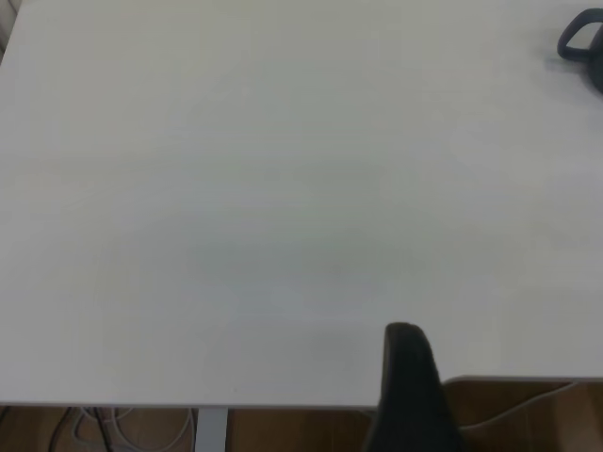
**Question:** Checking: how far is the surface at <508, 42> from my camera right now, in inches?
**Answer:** 23.8

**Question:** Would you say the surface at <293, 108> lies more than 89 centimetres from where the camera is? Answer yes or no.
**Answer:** no

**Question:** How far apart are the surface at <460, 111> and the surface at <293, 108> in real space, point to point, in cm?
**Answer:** 16.3

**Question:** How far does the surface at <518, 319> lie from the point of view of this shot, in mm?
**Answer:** 473

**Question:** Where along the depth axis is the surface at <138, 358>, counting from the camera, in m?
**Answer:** 0.464

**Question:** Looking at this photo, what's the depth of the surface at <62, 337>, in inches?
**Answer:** 18.6

